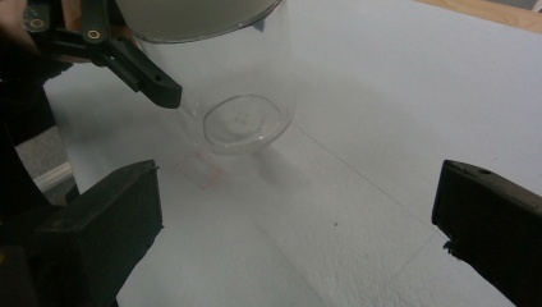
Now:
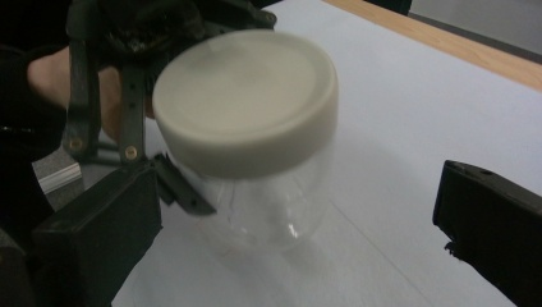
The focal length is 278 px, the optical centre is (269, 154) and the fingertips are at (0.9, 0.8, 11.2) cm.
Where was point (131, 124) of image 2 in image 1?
[91, 7]
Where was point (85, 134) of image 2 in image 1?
[45, 16]
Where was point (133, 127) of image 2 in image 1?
[94, 10]
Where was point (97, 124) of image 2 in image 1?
[58, 11]
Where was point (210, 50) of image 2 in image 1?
out of view
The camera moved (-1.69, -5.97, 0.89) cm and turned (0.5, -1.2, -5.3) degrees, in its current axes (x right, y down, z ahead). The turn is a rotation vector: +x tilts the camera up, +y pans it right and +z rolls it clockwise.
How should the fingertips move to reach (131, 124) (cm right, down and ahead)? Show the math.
Match in image 1: (91, 7)
Lens distortion: small
With the camera's turn undone = (91, 7) rotated by (-0.5, 1.2, 5.3) degrees = (114, -3)
Shift in y = -3 − 124 = -127 px
Pixels from centre = -3 − 154 = -157 px
Depth = (focal length × move down − pixels from centre × move ahead) ÷ shift = (278 × (-5.97) − (-157) × 0.89) ÷ (-127) = (-1659.66 − (-139.73)) ÷ (-127) = -1519.93 ÷ (-127) = 12.0 cm
Right of the camera = (x − centre x) × depth ÷ focal length = (131 − 269) × 12.0 ÷ 278 = -6.0 cm
Down from the camera = (y − centre y) × depth ÷ focal length = (124 − 154) × 12.0 ÷ 278 = -1.3 cm
Offset = (right, down, depth) − fingertips = (-6.0, -1.3, 12.0) − (0.9, 0.8, 11.2) = (-6.9, -2.1, 0.8) cm
Between the fingers? no
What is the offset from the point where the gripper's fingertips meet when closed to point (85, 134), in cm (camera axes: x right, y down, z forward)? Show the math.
Match in image 1: (45, 16)
Lens distortion: small
With the camera's turn undone = (45, 16) rotated by (-0.5, 1.2, 5.3) degrees = (69, 2)
Shift in y = 2 − 134 = -132 px
Pixels from centre = 2 − 154 = -152 px
Depth = (focal length × move down − pixels from centre × move ahead) ÷ shift = (278 × (-5.97) − (-152) × 0.89) ÷ (-132) = (-1659.66 − (-135.28)) ÷ (-132) = -1524.38 ÷ (-132) = 11.5 cm
Right of the camera = (x − centre x) × depth ÷ focal length = (85 − 269) × 11.5 ÷ 278 = -7.6 cm
Down from the camera = (y − centre y) × depth ÷ focal length = (134 − 154) × 11.5 ÷ 278 = -0.8 cm
Offset = (right, down, depth) − fingertips = (-7.6, -0.8, 11.5) − (0.9, 0.8, 11.2) = (-8.5, -1.6, 0.3) cm
Between the fingers? no
